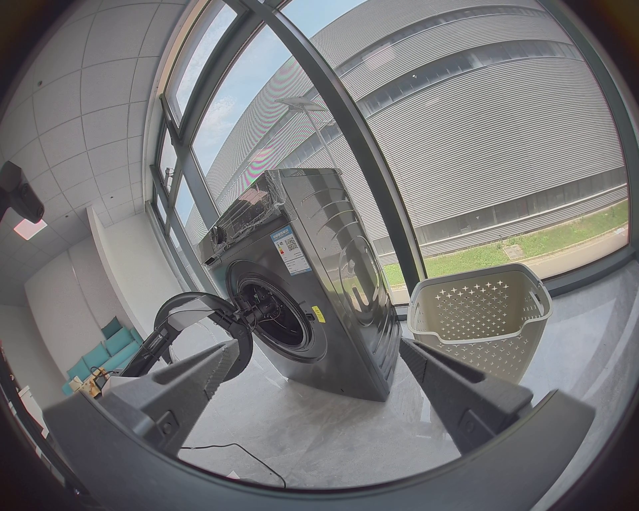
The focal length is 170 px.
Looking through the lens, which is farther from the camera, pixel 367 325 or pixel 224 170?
pixel 224 170

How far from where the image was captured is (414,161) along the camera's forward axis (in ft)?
1.932

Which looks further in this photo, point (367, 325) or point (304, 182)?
point (367, 325)

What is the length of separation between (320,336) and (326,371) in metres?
0.201

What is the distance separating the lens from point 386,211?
2.014ft

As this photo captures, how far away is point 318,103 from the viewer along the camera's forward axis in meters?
0.689

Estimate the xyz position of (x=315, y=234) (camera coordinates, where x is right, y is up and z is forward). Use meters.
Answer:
(-0.006, 0.047, 0.401)

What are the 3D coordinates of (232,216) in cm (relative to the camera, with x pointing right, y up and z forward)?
(-23.4, 10.7, 44.2)

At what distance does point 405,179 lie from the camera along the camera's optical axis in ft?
2.080

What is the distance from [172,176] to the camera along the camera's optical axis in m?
1.807

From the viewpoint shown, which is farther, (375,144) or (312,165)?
(312,165)

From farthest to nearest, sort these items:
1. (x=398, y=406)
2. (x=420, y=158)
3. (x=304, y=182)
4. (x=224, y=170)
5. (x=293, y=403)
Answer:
(x=224, y=170), (x=293, y=403), (x=420, y=158), (x=398, y=406), (x=304, y=182)

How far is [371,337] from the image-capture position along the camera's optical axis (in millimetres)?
503

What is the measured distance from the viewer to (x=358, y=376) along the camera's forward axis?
48.3 cm

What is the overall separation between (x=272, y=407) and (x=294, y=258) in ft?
2.751

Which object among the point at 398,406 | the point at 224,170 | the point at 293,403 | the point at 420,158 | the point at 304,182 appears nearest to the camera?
the point at 304,182

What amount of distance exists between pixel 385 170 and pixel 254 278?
0.609m

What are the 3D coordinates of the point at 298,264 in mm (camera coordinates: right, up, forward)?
(-45, -23, 392)

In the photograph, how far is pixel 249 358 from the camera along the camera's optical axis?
0.703 meters

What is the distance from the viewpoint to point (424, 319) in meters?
0.541

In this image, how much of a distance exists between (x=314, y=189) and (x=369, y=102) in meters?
0.532

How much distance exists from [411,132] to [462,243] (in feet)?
1.652

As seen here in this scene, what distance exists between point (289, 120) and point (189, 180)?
1248 millimetres
